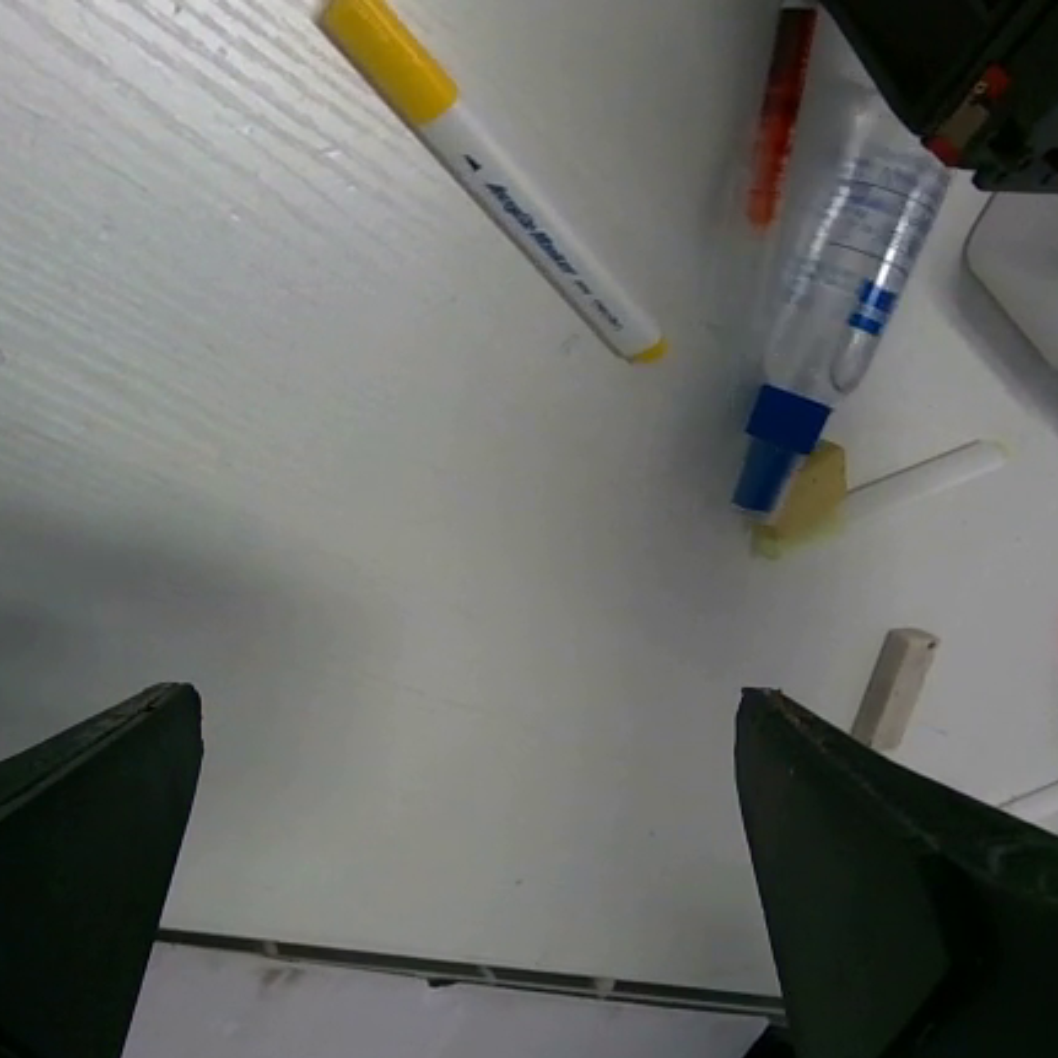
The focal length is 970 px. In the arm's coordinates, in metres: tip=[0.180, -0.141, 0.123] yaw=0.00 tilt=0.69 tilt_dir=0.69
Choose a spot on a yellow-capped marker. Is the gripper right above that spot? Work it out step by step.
Yellow-capped marker: pixel (492, 177)
Going straight down, the gripper lands at: (229, 492)
Offset right in the image ≈ 0.073 m
Offset up in the image ≈ 0.069 m
Image right, in the arm's axes = (cos(yaw), sin(yaw)) = (cos(0.00), sin(0.00)) = (1.000, 0.000)
Image up, in the arm's axes = (-sin(yaw), cos(yaw)) = (0.000, 1.000)
Move = offset right · image right + offset up · image up = 0.073 · (1.000, 0.000) + 0.069 · (0.000, 1.000) = (0.073, 0.069) m
Goal = tip + move = (0.180, -0.141) + (0.073, 0.069) = (0.253, -0.072) m
Distance to move = √(0.073² + 0.069²) = 0.100 m
Lined up (within 0.02 m)? 0.100 ≥ 0.02, so no
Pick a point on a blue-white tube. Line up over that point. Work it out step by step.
Blue-white tube: pixel (835, 271)
Going straight down, the gripper lands at: (229, 492)
Offset right in the image ≈ 0.177 m
Offset up in the image ≈ 0.041 m
Image right, in the arm's axes = (cos(yaw), sin(yaw)) = (cos(0.00), sin(0.00)) = (1.000, 0.000)
Image up, in the arm's axes = (-sin(yaw), cos(yaw)) = (0.000, 1.000)
Move = offset right · image right + offset up · image up = 0.177 · (1.000, 0.000) + 0.041 · (0.000, 1.000) = (0.177, 0.041) m
Goal = tip + move = (0.180, -0.141) + (0.177, 0.041) = (0.357, -0.100) m
Distance to move = √(0.177² + 0.041²) = 0.182 m
Lined up already (within 0.02 m)? 0.182 ≥ 0.02, so no
